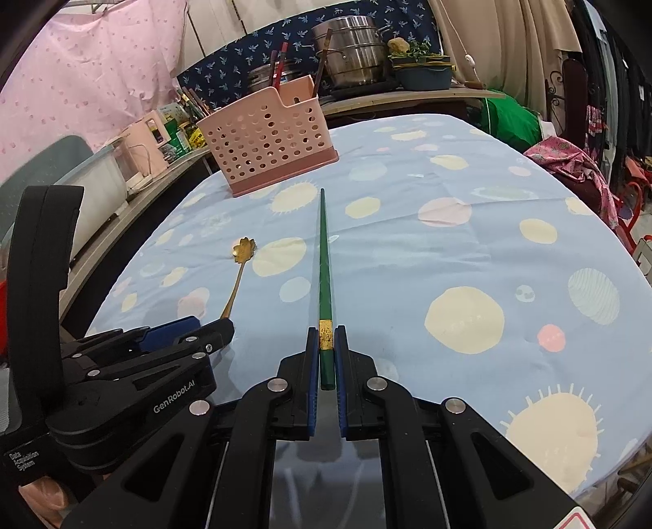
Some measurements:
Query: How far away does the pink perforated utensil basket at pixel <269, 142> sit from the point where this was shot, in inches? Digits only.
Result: 12.9
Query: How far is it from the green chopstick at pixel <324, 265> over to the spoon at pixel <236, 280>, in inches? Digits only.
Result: 3.6
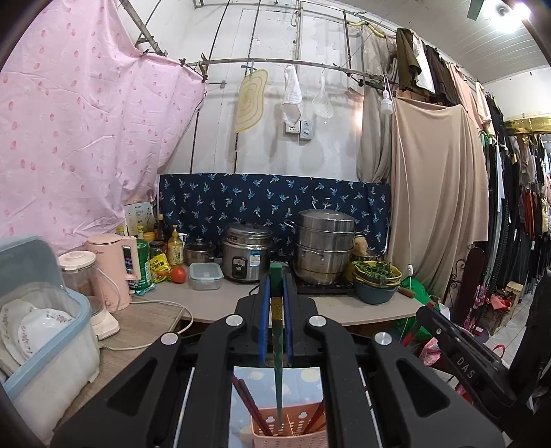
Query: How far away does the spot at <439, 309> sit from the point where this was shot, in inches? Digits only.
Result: 36.8
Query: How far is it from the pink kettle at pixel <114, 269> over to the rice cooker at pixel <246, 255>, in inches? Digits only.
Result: 22.5
